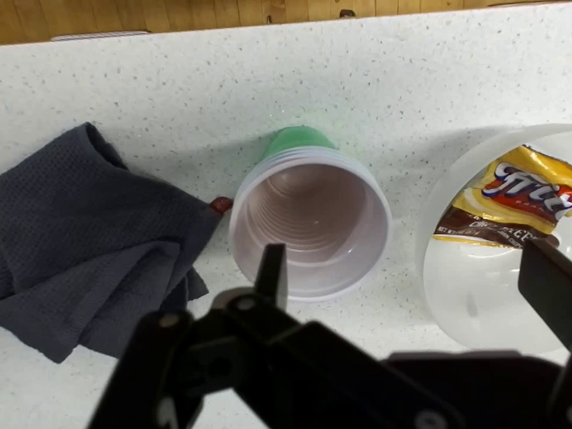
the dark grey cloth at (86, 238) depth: 14.6 in
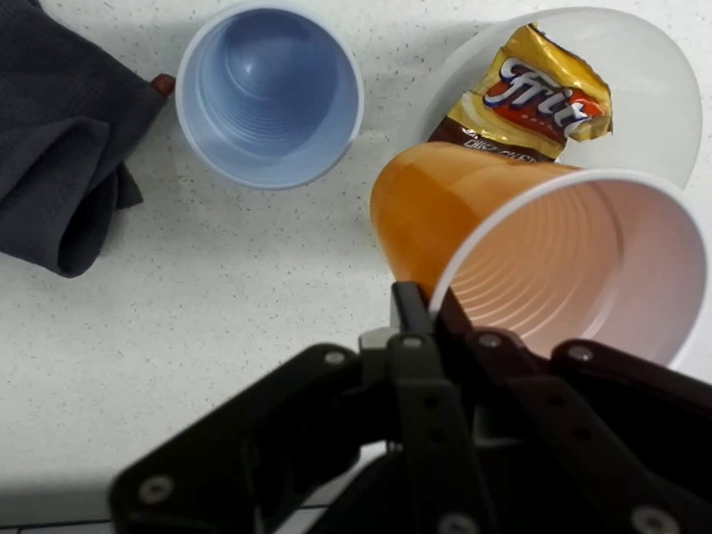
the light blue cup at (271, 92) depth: 14.8 in
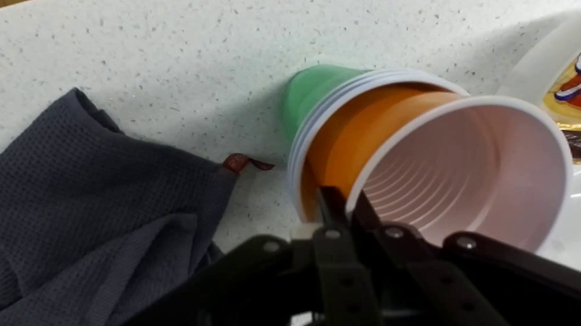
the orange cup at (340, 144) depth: 7.1 in
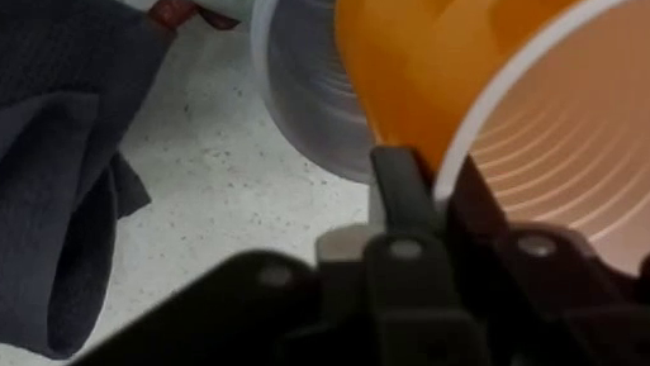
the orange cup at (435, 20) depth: 7.2 in
